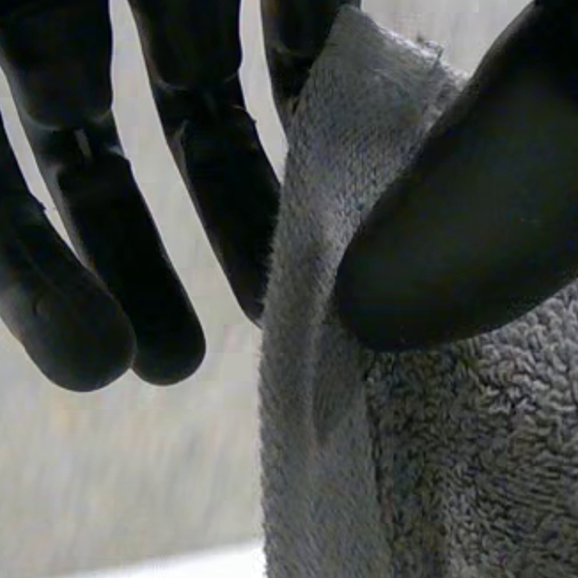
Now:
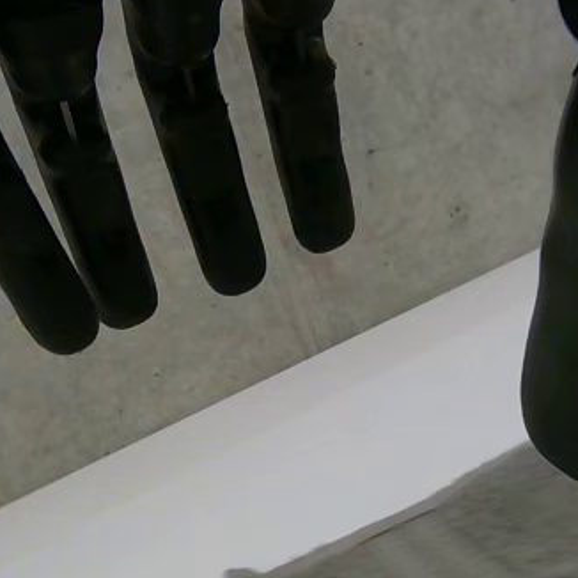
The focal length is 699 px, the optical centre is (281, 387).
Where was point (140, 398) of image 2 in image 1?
[229, 511]
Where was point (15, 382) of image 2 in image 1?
[115, 462]
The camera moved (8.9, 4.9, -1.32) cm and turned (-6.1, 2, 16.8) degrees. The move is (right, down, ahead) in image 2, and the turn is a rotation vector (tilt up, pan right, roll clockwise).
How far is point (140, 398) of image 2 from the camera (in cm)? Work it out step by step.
Match in image 1: (229, 511)
Lens distortion: small
With the camera's turn undone = (229, 511) rotated by (6.1, -2, -16.8) degrees = (233, 450)
Disparity in x = 233 - 140 = 93 px
Pixels from centre = 233 - 281 = -48 px
Depth = (focal length × move right - pixels from centre × move ahead) / disparity = (699 × 8.9 - (-48) × (-1.32)) / 93 = (6221.1 - 63.36) / 93 = 6157.74 / 93 = 66.2 cm
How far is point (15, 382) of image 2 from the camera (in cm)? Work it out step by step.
Match in image 1: (115, 462)
Lens distortion: small
With the camera's turn undone = (115, 462) rotated by (6.1, -2, -16.8) degrees = (109, 437)
Disparity in x = 109 - 15 = 94 px
Pixels from centre = 109 - 281 = -172 px
Depth = (focal length × move right - pixels from centre × move ahead) / disparity = (699 × 8.9 - (-172) × (-1.32)) / 94 = (6221.1 - 227.04) / 94 = 5994.06 / 94 = 63.8 cm
